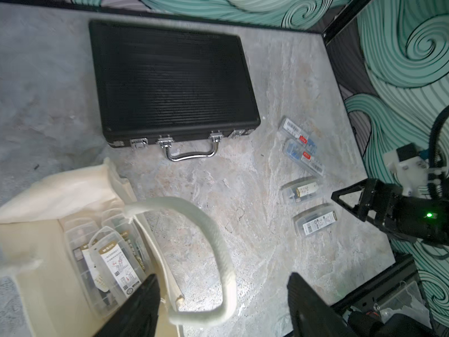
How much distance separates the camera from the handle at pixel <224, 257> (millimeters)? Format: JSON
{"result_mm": 129}
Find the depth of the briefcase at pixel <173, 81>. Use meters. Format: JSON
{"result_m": 0.360}
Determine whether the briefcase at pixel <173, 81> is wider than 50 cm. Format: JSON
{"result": false}
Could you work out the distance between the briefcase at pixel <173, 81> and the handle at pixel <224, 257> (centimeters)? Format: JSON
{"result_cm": 32.9}
